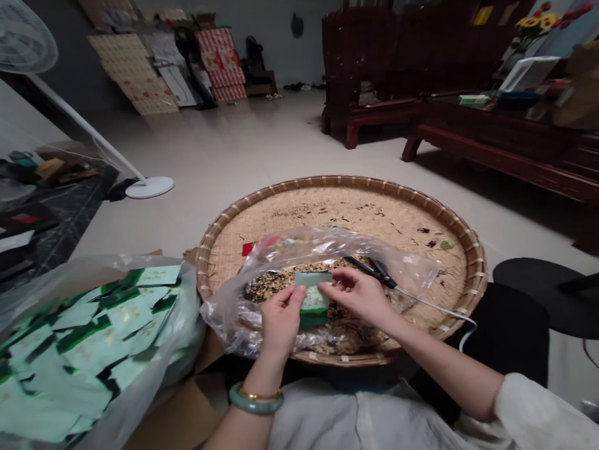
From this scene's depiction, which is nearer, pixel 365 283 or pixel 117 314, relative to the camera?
pixel 365 283

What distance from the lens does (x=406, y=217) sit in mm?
614

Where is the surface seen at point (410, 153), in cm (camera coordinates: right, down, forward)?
(92.5, -77.6, 166.7)

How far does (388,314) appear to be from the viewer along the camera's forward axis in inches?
10.41

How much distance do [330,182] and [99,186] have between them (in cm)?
196.4

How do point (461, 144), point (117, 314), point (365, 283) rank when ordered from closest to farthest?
point (365, 283) → point (117, 314) → point (461, 144)

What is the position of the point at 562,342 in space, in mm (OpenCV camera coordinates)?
(927, 549, 673)

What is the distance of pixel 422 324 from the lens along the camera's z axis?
375 mm

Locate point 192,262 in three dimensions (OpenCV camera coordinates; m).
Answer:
(-0.255, 0.119, 0.498)

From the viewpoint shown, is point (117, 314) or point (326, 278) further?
point (117, 314)

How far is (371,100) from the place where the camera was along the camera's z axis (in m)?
1.67

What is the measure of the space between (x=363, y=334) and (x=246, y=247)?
399 millimetres

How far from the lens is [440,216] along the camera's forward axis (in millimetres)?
556

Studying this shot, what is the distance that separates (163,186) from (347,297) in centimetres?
190.4

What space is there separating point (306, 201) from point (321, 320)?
0.52 metres

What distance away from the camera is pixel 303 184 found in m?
0.75

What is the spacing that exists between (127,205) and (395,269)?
2.00 meters

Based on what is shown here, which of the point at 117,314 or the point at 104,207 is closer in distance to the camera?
the point at 117,314

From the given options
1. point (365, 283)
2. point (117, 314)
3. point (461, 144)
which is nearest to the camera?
point (365, 283)

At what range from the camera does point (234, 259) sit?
58.4cm

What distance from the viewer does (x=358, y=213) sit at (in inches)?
25.42

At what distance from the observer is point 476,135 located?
3.825 feet

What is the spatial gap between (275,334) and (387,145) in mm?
2240
